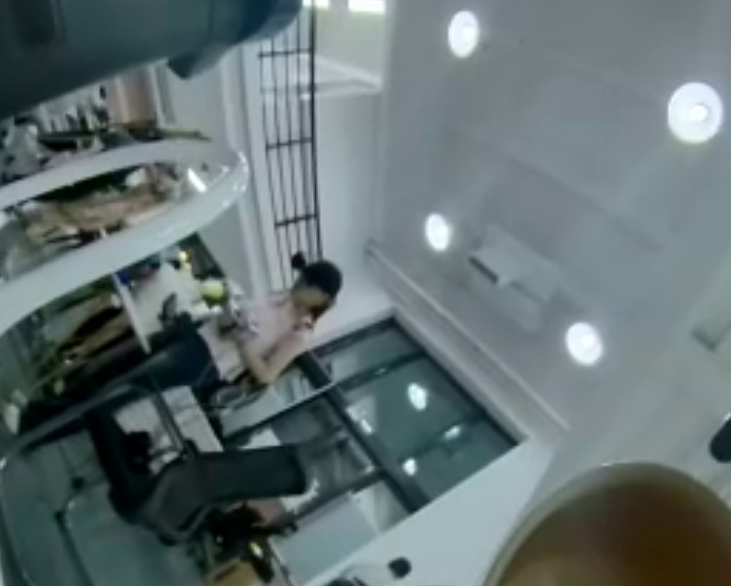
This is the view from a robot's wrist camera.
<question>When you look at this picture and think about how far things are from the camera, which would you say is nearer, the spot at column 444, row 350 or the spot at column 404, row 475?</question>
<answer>The spot at column 404, row 475 is the nearer one.</answer>
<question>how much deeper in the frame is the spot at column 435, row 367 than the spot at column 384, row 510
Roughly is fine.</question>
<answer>Approximately 5 feet.</answer>
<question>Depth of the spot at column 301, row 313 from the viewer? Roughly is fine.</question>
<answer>It's roughly 6 feet from the lens.</answer>
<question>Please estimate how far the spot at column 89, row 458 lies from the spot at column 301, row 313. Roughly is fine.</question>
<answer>Approximately 4 feet.</answer>
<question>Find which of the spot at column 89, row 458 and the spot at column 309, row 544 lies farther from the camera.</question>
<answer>I'd go with the spot at column 309, row 544.</answer>
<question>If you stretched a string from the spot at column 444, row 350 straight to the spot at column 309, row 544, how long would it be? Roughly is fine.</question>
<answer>approx 10 feet</answer>
